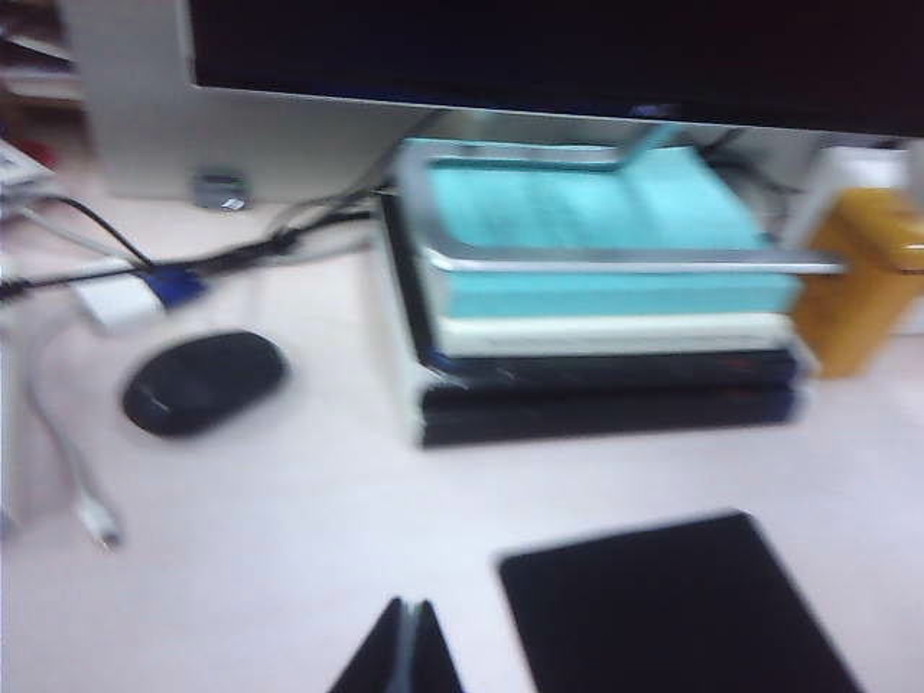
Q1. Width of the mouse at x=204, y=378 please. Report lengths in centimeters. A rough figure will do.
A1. 6 centimeters.

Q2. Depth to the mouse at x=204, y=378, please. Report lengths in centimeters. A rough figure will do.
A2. 39 centimeters.

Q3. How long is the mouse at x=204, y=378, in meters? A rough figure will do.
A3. 0.09 meters.

